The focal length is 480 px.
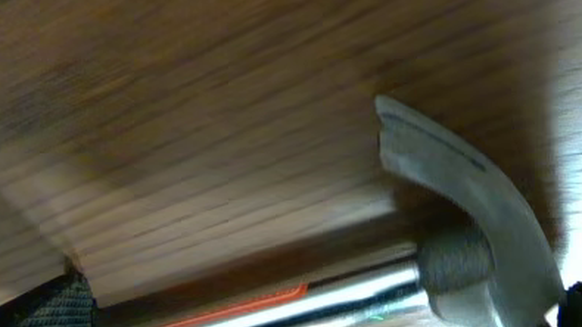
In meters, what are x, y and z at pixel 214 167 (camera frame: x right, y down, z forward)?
(-0.013, 0.001, 0.083)

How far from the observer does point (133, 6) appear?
0.225 ft

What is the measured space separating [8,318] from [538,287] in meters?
0.089

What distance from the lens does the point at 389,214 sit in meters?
0.088

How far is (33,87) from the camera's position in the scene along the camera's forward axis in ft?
0.250

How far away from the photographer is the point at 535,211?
0.087 meters

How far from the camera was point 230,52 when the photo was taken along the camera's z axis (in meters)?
0.072

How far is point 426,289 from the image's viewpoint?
0.090m

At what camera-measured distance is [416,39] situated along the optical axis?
70 mm

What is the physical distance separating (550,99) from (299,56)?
4.1 cm

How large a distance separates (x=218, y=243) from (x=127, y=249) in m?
0.017

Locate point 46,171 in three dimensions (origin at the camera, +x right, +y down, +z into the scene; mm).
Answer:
(-41, 1, 85)

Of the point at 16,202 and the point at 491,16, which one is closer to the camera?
the point at 491,16

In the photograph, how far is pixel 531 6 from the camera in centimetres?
6.6

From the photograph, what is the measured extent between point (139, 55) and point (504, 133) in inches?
2.36

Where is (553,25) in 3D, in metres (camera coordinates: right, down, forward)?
(0.039, -0.021, 0.068)

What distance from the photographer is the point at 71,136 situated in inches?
3.18

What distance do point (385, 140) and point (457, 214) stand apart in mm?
22
